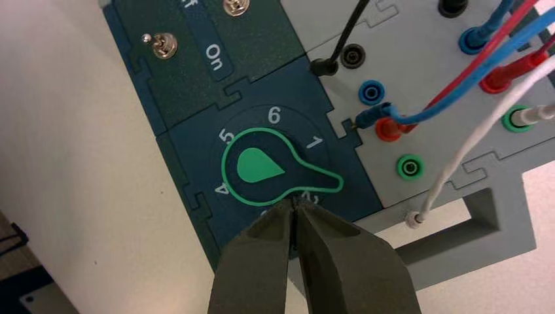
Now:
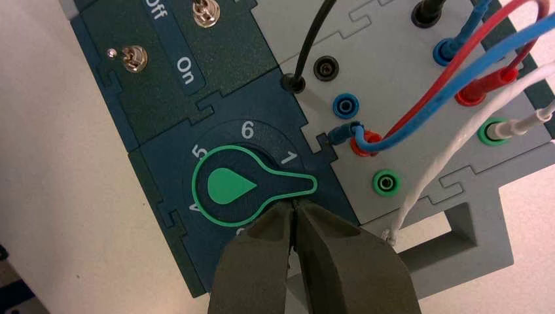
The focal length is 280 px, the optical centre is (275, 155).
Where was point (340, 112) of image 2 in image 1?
[365, 98]
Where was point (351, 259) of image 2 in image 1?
on the gripper
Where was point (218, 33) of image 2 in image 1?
[247, 21]
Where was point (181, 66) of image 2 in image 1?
[210, 53]
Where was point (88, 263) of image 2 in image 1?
[106, 250]
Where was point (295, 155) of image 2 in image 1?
[320, 140]
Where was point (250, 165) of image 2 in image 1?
[278, 147]
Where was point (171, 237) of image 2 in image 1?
[196, 218]
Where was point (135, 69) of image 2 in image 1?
[165, 55]
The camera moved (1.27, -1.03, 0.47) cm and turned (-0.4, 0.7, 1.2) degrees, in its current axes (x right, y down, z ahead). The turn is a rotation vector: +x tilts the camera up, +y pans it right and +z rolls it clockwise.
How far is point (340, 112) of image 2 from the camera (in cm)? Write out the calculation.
Same point in image 1: (365, 98)
Lens distortion: small
Corrected for the turn = (365, 98) rotated by (0.4, -0.7, -1.2) degrees = (360, 94)
Shift in x = 360 - 340 = 20 px
Pixels from centre = 360 - 275 = 85 px
Depth = (focal length * move right - pixels from centre * move ahead) / shift = (280 * 1.27 - 85 * 0.47) / 20 = (355.6 - 39.95) / 20 = 315.65 / 20 = 15.8 cm
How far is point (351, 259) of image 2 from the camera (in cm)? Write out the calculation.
Same point in image 1: it moves with the camera, so can't triangulate
Depth: about 7.5 cm
